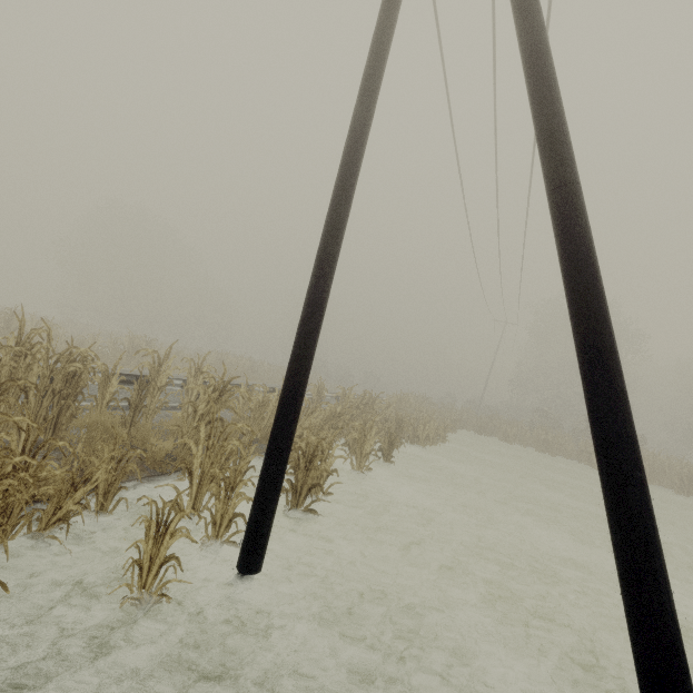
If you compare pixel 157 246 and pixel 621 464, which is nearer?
pixel 621 464

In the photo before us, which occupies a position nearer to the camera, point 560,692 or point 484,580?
point 560,692

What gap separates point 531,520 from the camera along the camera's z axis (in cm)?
1021

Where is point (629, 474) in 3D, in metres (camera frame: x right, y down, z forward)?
(1.89, 0.86, 2.36)

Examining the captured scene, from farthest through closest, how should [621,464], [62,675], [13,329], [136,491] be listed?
1. [13,329]
2. [136,491]
3. [62,675]
4. [621,464]

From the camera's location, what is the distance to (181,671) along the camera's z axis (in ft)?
9.97

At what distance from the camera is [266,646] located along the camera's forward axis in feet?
11.5

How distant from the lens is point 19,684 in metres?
2.63

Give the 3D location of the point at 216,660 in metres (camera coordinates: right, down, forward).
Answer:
(-1.19, 2.87, 3.23)

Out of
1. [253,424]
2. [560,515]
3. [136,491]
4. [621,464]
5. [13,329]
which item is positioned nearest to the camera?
[621,464]

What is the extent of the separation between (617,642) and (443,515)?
4.19m

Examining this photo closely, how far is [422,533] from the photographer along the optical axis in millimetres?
7513

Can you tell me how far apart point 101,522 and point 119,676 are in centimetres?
218

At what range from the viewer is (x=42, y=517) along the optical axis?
363 centimetres

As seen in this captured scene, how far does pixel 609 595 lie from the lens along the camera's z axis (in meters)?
6.50
